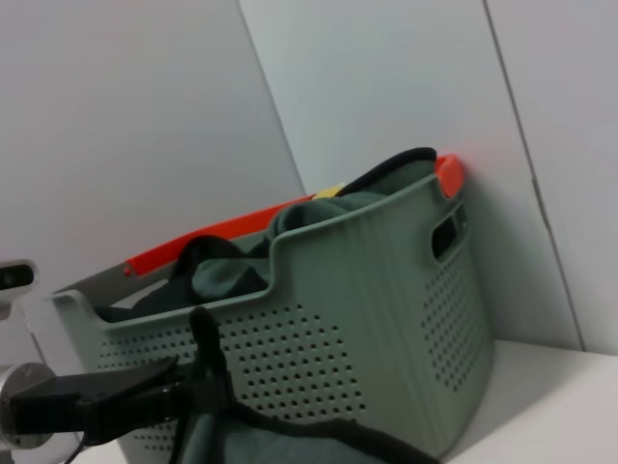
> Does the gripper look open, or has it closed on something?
It looks closed on some dark-edged fabric.
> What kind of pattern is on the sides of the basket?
Rows of small round holes
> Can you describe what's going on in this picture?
A grey-green plastic laundry basket sits on a white surface against pale panelled walls, with dark green and black fabric piled inside and something bright red along its far edge. In front of it, a black robot gripper is holding up a piece of similar dark fabric.
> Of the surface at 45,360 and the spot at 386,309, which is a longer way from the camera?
the surface at 45,360
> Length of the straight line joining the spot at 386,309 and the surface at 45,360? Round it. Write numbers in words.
eighteen inches
